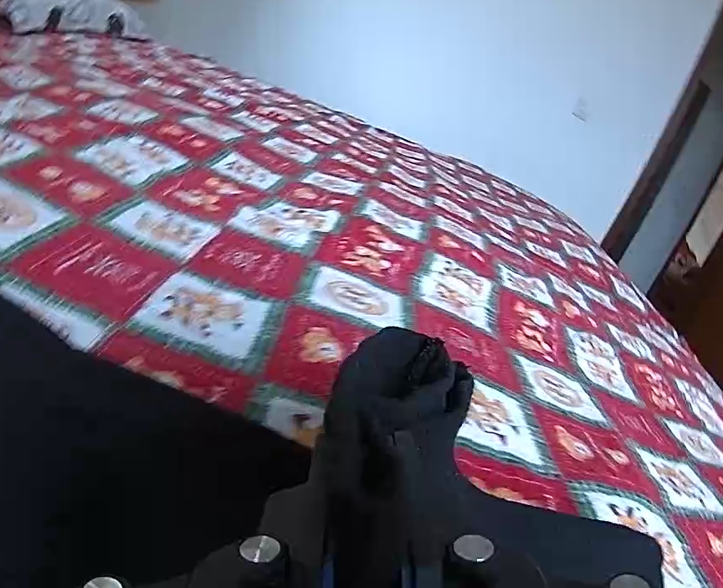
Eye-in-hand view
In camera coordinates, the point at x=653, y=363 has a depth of 61.5 cm.
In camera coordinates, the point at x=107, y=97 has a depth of 62.5 cm.
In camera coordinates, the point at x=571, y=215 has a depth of 240.0 cm.
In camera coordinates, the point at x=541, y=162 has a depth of 231.3 cm.
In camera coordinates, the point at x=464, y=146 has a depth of 232.6 cm.
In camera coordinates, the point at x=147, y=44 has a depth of 127.1 cm.
